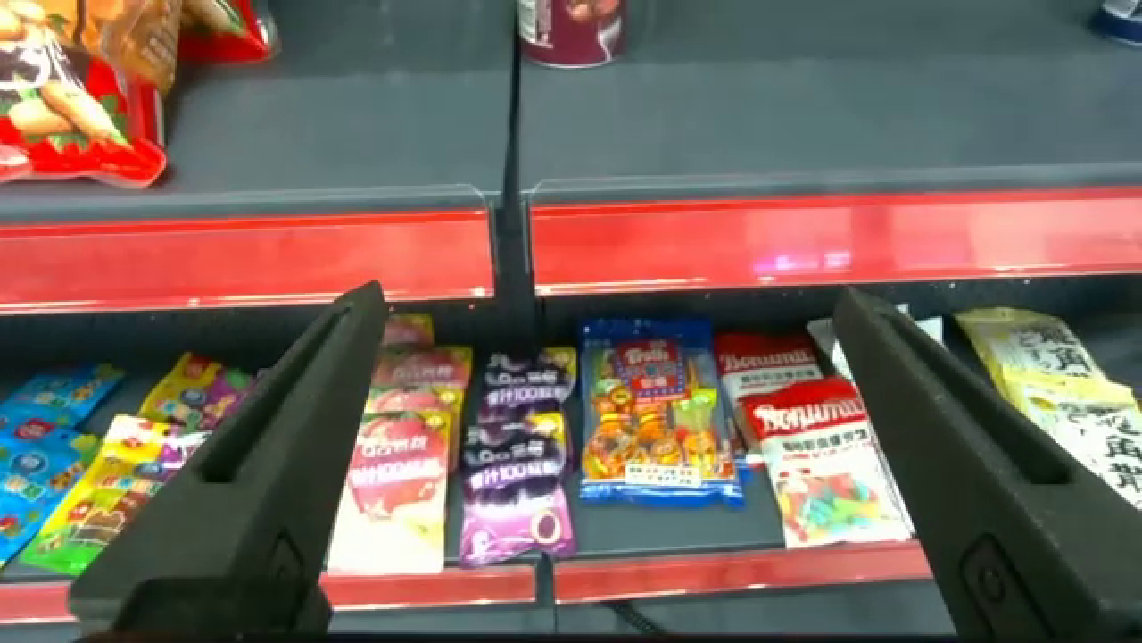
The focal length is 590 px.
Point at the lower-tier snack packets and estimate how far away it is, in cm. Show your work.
Location: (652, 411)
Edges: (584, 413), (727, 413)
Apparent size = 727 - 584 = 143 px
Physical size ≈ 15.5 cm
Depth = focal length · physical size / apparent size = 590 · 15.5 / 143 = 64.0 cm
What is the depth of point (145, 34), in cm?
31.7
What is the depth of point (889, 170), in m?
0.266
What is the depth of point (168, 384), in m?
0.702
